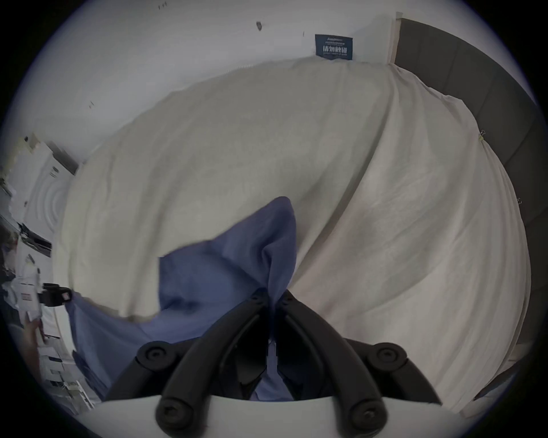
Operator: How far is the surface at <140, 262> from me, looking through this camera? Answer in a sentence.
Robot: Its depth is about 6.3 inches.
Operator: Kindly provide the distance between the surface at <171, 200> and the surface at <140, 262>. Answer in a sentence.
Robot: They're about 3.7 inches apart.
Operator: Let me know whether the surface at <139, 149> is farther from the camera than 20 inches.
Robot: nope
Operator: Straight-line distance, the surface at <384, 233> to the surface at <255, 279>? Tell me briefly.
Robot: Approximately 4.9 inches.
